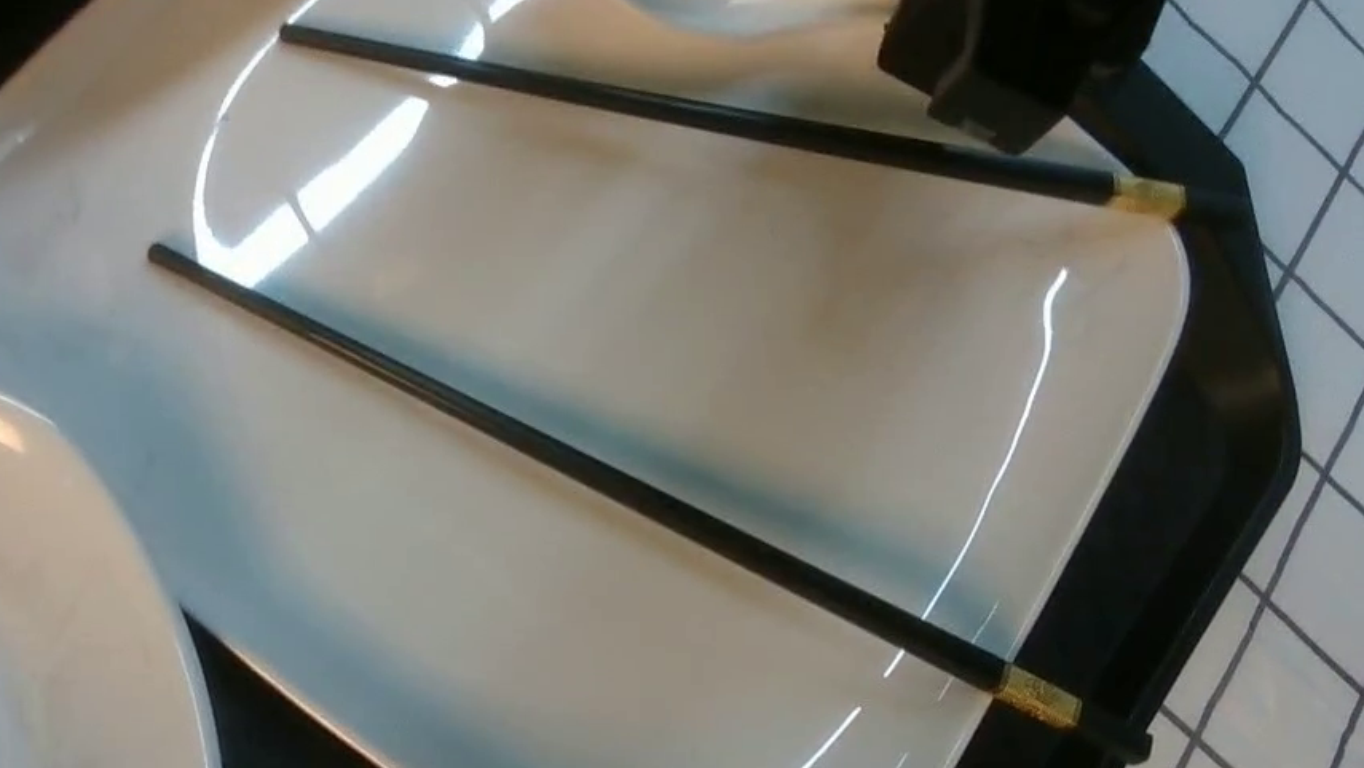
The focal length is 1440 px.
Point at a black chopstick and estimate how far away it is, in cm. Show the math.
Position in the image: (804, 580)
Opposite edges: (152, 245), (1146, 754)
Apparent span = √((1146 − 152)² + (754 − 245)²) = 1117 px
Actual span ≈ 24.0 cm
Depth = focal length × actual span ÷ apparent span = 1440 × 24.0 ÷ 1117 = 30.9 cm
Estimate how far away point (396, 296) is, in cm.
31.0
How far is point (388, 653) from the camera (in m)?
0.29
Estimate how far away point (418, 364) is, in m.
0.31
